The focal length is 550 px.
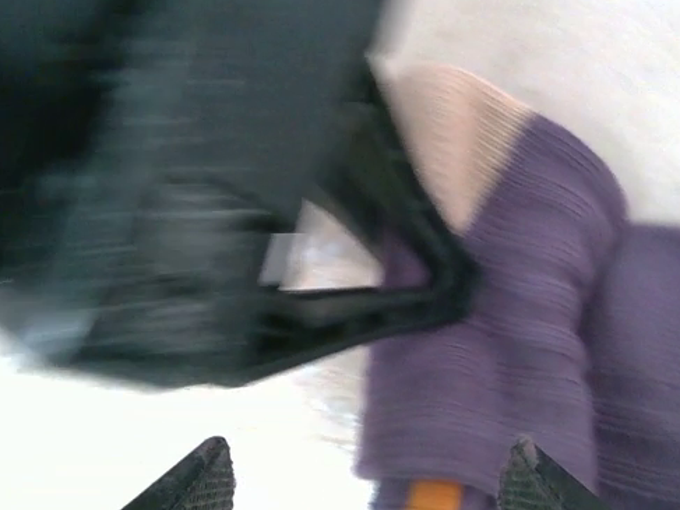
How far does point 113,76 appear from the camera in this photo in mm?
70

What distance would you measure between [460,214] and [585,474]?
2.71 inches

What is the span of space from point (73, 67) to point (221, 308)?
0.117 ft

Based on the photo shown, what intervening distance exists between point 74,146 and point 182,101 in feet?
0.054

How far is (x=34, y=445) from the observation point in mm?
216

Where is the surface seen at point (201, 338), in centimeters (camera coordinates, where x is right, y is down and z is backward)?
(-1.8, 1.1, -7.4)

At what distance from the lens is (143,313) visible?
0.228ft

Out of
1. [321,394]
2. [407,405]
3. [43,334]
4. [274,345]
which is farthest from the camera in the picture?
[321,394]

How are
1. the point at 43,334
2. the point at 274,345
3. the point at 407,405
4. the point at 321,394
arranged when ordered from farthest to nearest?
the point at 321,394
the point at 407,405
the point at 274,345
the point at 43,334

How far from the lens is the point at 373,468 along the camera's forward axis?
0.125m

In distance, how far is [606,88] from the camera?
6.83 inches

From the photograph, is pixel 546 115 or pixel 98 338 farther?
pixel 546 115

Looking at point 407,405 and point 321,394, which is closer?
point 407,405

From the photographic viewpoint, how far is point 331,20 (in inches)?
2.86

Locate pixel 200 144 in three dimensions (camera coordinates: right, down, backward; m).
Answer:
(-0.017, -0.013, -0.069)

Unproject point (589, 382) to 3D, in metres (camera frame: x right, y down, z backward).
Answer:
(0.070, 0.035, -0.148)

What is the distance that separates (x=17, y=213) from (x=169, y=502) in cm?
4.4

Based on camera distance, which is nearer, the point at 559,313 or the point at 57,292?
the point at 57,292

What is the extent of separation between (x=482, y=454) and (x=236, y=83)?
0.094 m

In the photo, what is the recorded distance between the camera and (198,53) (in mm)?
66

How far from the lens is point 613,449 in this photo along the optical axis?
14.1 centimetres

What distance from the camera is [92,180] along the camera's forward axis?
0.069m

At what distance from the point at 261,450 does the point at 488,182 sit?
0.112m
